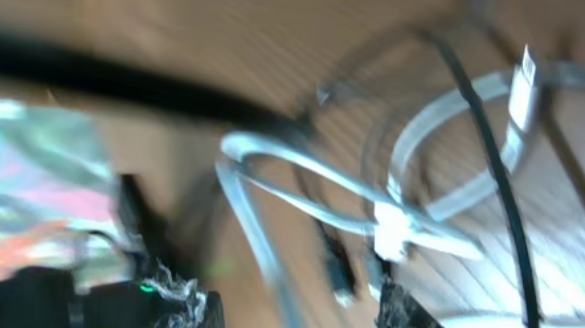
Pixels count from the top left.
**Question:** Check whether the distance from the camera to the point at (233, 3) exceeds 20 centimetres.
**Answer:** yes

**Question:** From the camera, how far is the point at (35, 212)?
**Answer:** It's roughly 94.4 centimetres from the lens.

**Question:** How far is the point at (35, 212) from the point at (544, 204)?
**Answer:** Roughly 103.8 centimetres.

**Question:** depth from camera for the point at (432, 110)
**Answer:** Roughly 18.6 centimetres.

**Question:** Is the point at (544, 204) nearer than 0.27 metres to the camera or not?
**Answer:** yes

